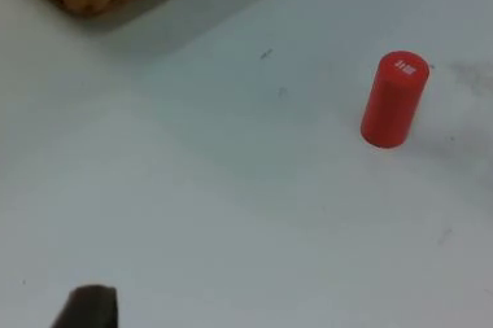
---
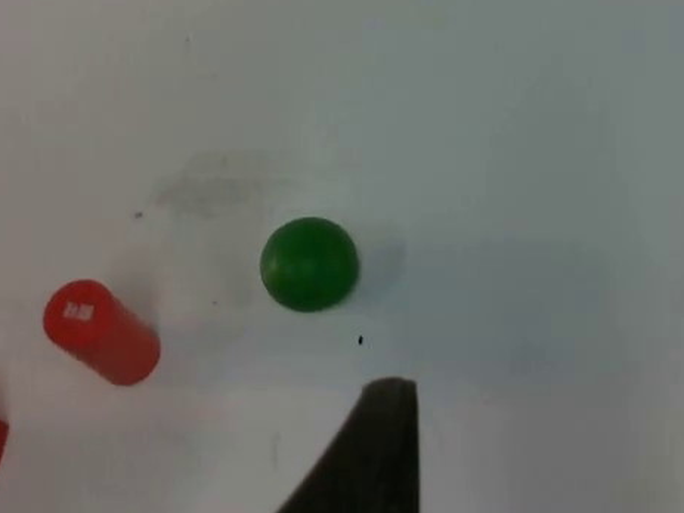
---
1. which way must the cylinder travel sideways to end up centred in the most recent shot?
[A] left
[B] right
B
